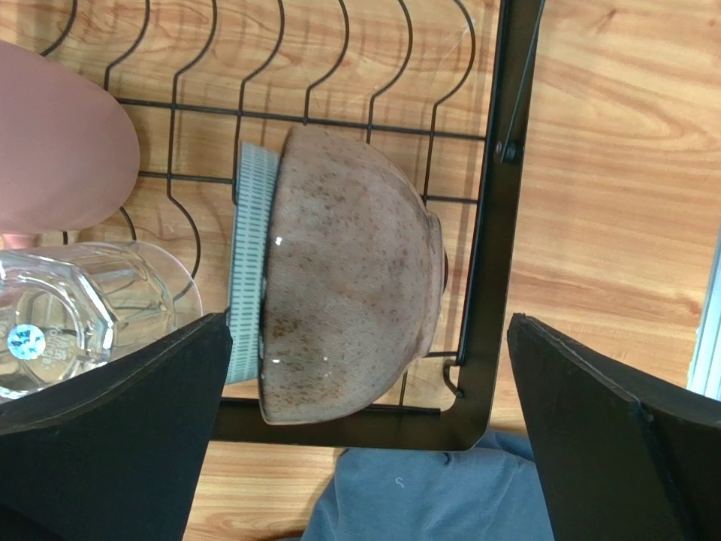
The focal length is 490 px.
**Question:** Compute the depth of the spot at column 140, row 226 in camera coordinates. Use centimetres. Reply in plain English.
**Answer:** The spot at column 140, row 226 sits about 28.5 cm away.

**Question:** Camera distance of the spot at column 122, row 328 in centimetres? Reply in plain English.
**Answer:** It's 18.9 cm away.

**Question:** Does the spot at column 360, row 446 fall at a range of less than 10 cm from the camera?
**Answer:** Nope.

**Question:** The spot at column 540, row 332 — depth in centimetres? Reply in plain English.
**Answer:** 12.2 cm, roughly.

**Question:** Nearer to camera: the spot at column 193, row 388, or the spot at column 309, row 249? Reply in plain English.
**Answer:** I'd say the spot at column 193, row 388.

